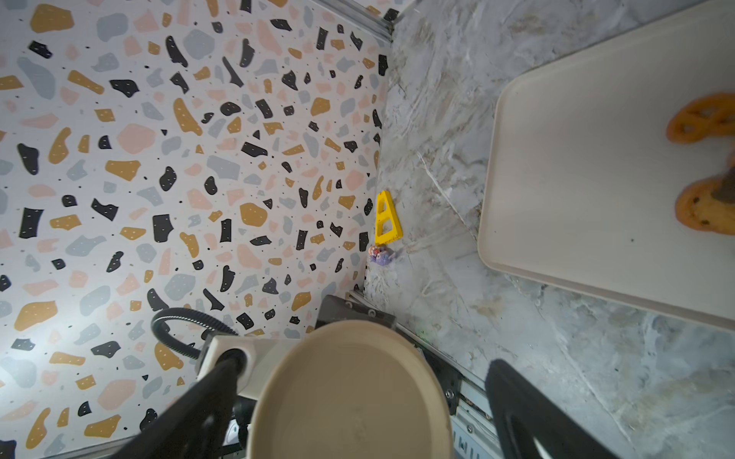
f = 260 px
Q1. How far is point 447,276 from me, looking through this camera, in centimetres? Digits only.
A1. 47.5

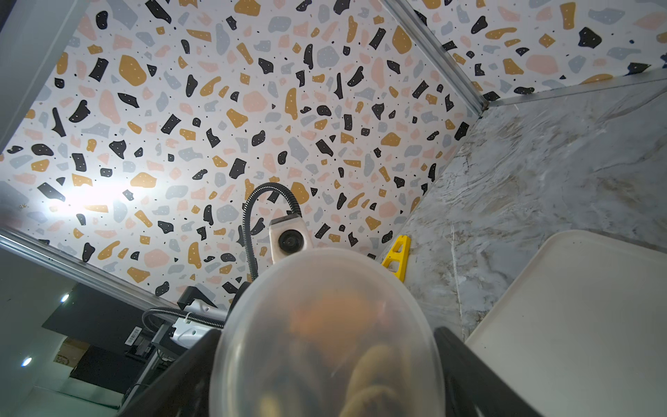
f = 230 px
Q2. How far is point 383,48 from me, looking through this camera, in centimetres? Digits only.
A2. 65.5

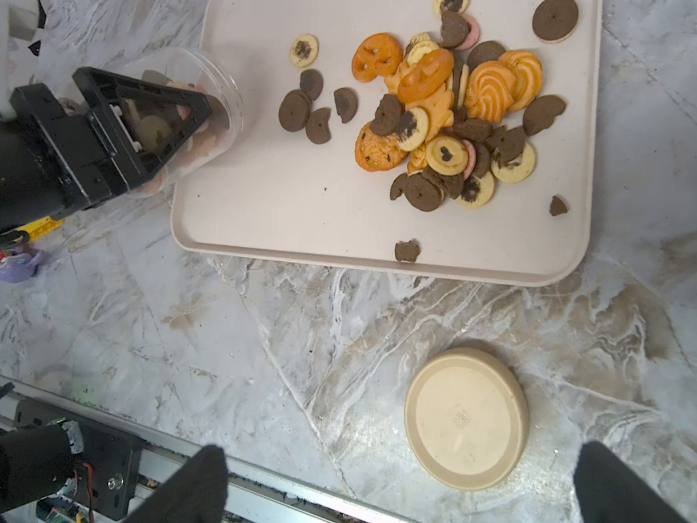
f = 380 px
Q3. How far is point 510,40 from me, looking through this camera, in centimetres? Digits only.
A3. 27.0

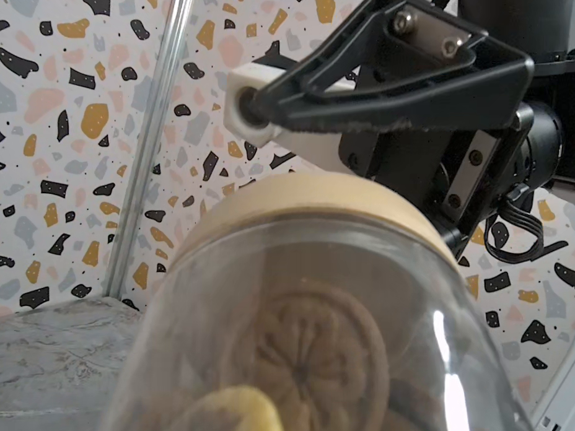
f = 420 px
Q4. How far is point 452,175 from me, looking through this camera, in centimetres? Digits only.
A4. 17.8

